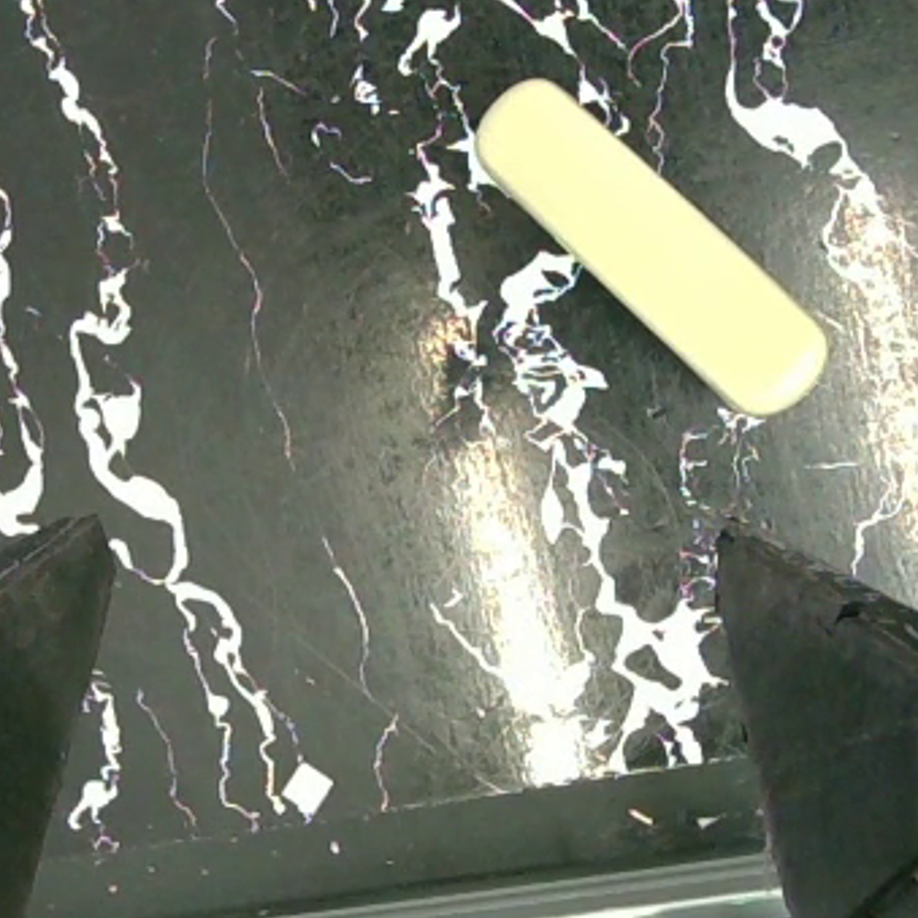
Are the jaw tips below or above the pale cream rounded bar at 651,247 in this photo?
In the photo, the jaw tips are below the pale cream rounded bar at 651,247.
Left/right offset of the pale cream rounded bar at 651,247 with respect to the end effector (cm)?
Probably 5.7 cm to the right.
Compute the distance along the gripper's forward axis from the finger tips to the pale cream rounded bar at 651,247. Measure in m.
0.111 m.
